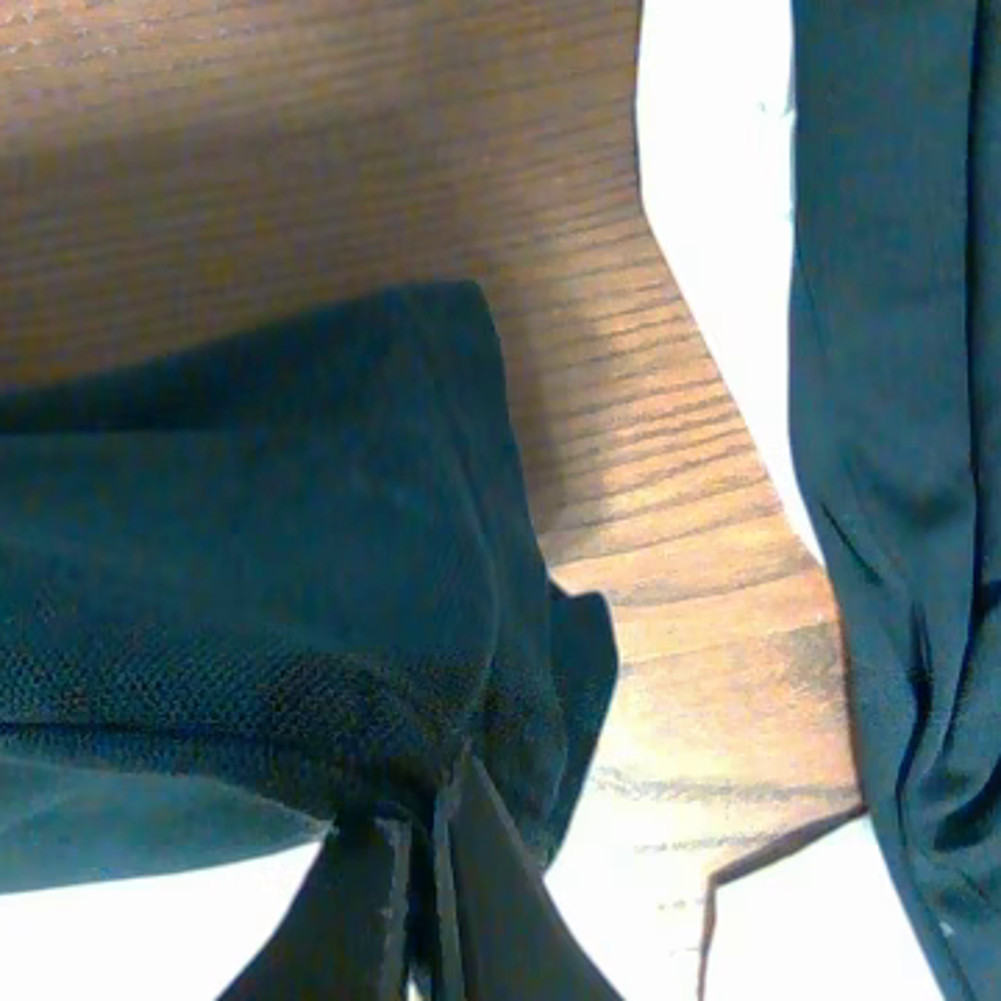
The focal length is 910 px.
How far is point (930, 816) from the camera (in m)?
0.24
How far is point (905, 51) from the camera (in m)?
0.20
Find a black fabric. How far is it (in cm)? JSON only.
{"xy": [109, 624], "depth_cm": 12.6}
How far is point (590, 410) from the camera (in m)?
0.22
